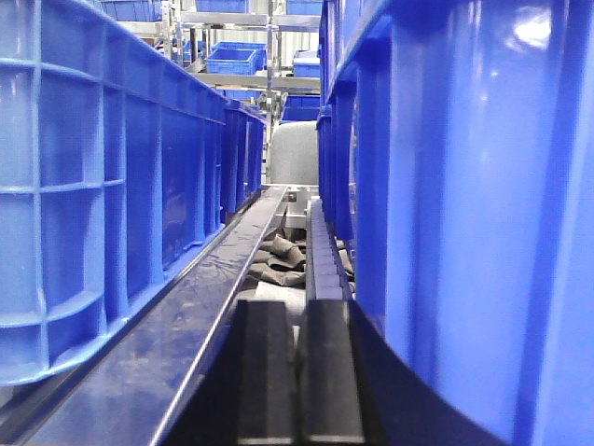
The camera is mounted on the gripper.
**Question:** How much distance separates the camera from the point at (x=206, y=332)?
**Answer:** 27.8cm.

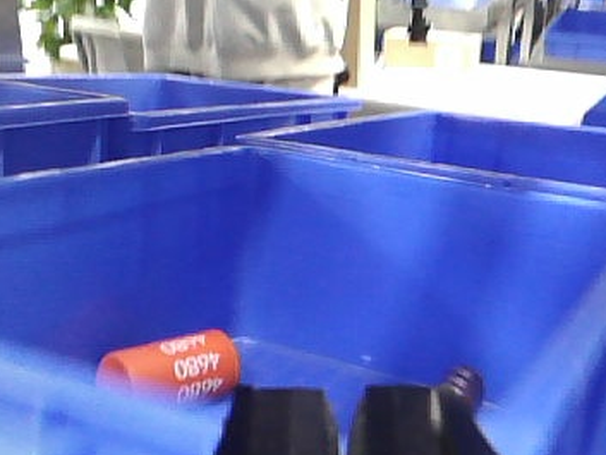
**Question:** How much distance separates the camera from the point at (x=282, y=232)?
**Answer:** 64.0cm.

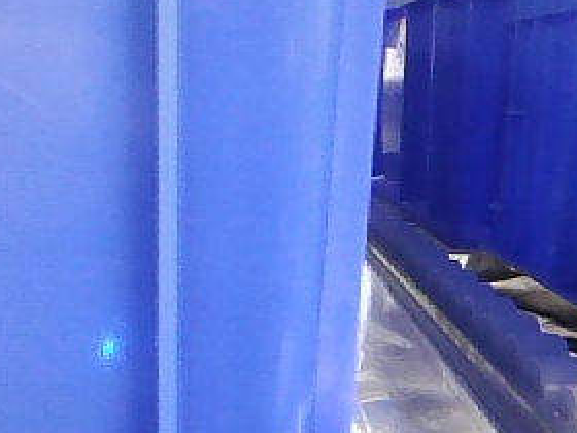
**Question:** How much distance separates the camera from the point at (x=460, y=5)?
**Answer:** 63.7cm.

